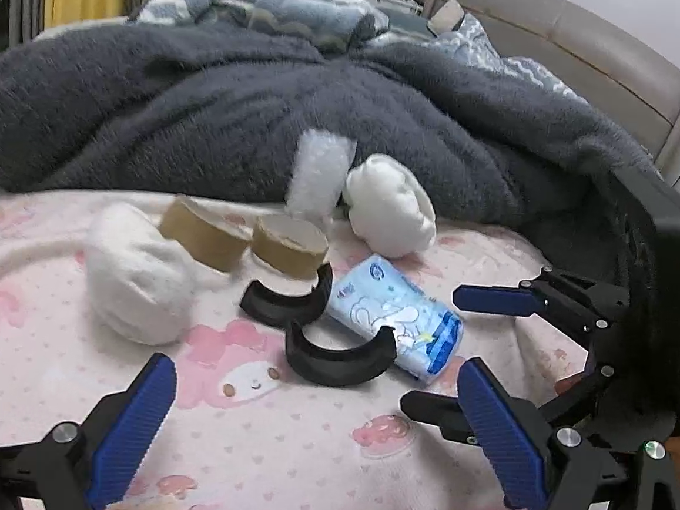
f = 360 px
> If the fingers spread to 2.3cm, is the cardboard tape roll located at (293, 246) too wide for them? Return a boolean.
True
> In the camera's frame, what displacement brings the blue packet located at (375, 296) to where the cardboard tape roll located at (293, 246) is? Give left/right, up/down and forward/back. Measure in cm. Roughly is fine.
Left 5cm, up 3cm and forward 1cm.
